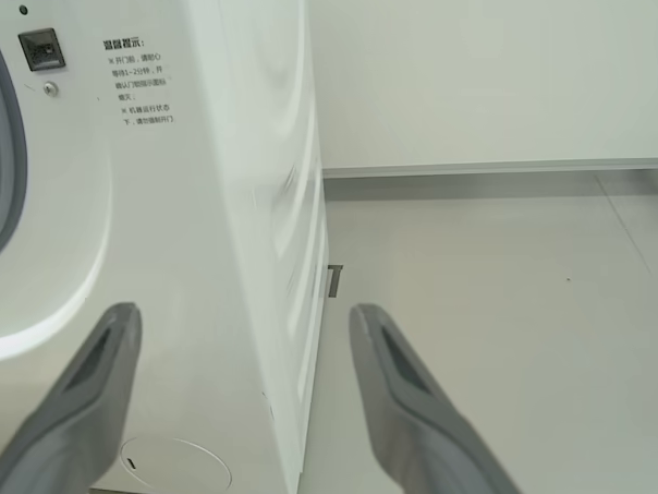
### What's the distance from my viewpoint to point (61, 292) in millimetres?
362

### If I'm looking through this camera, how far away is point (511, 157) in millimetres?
926

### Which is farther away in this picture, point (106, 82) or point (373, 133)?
point (373, 133)

